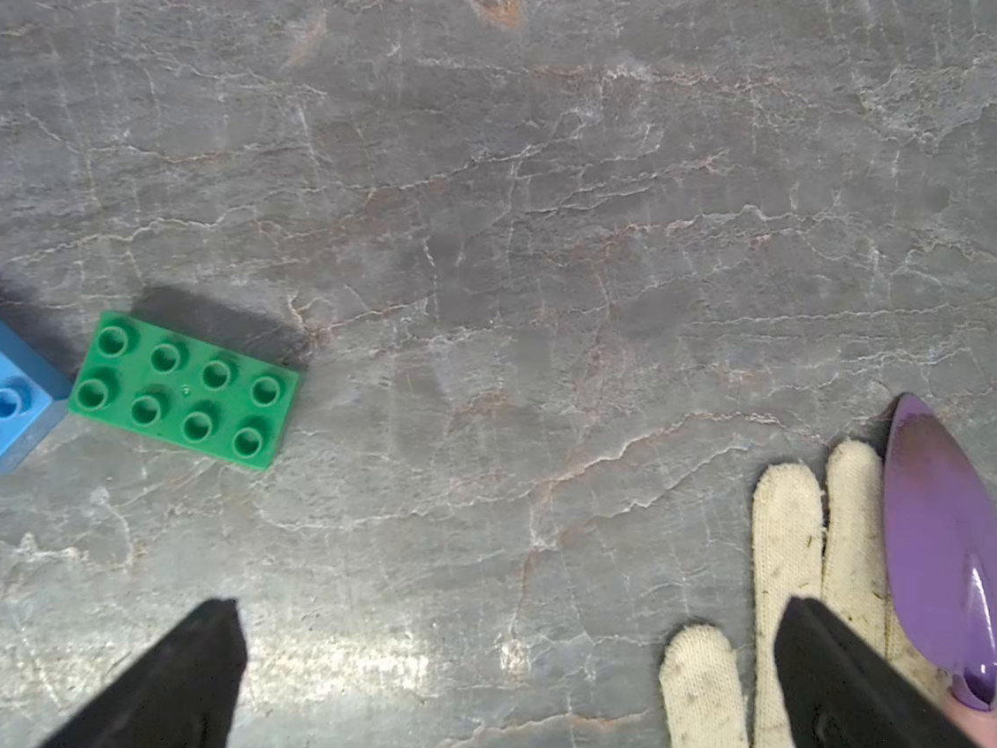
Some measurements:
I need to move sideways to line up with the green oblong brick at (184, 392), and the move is 10.5 cm to the left.
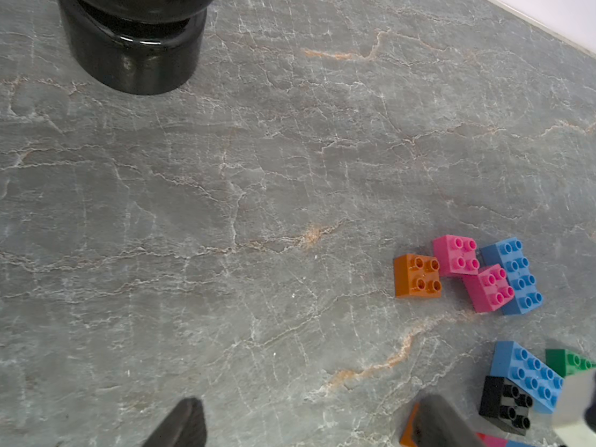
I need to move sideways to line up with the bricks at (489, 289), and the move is 16.5 cm to the right.
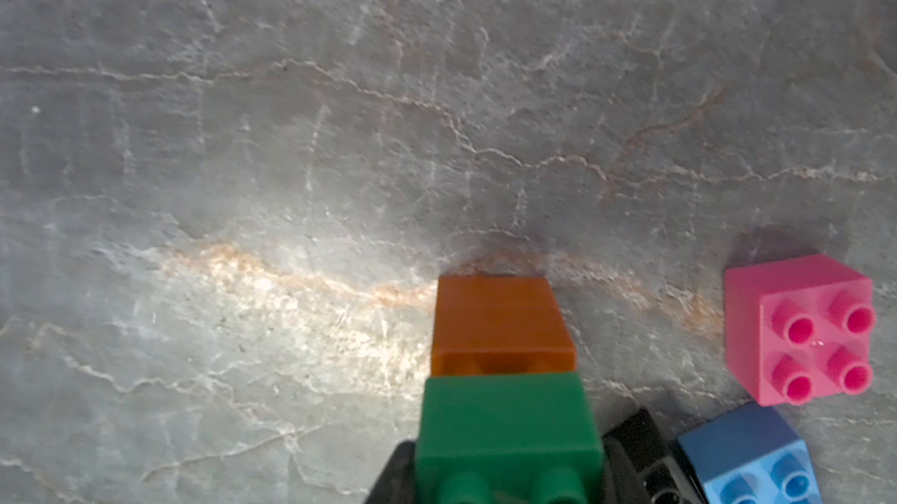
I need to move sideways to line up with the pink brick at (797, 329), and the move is 7.8 cm to the right.
